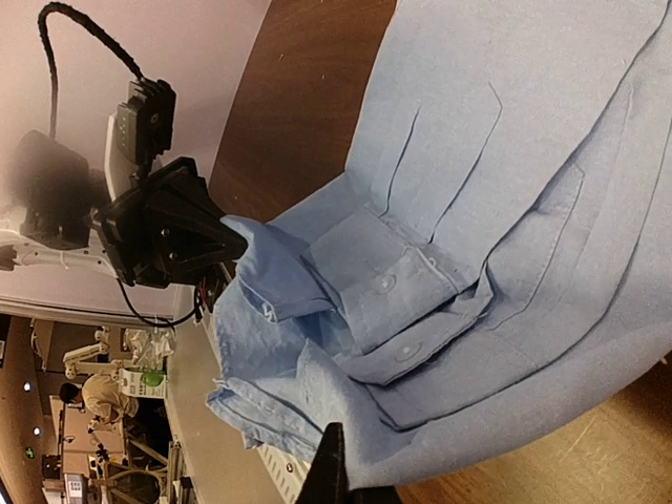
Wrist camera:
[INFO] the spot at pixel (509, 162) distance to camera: 16.0 cm
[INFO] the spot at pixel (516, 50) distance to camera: 15.9 cm
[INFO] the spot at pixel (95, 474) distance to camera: 222.3 cm
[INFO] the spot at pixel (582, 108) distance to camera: 12.7 cm
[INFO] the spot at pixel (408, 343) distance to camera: 16.4 cm
